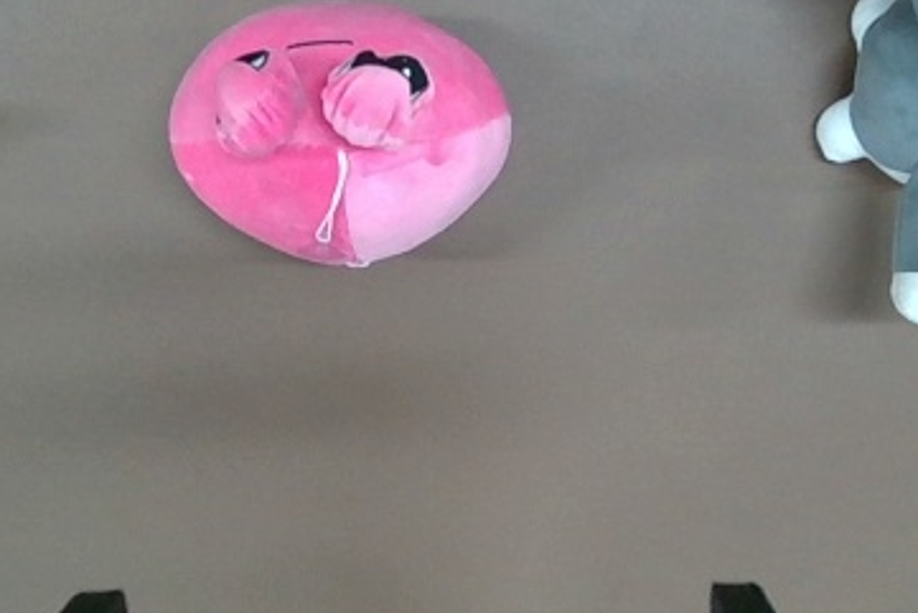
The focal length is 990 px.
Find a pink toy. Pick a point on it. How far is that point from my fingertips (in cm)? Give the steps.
Where the fingertips would meet: at (421, 604), depth ≈ 16.4 cm
Pink toy: at (336, 125), depth ≈ 45.7 cm
Forward = object depth - fingertip depth = 45.7 - 16.4 = 29.3 cm
Right of the fingertips ≈ -5.9 cm
Down from the fingertips ≈ -11.5 cm
Total distance = sqrt(forward^2 + right^2 + down^2) = sqrt(29.3^2 + (-5.9)^2 + (-11.5)^2) = 32.0 cm
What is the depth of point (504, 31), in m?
0.62
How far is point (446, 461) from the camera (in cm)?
68.1
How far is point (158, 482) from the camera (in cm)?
68.8
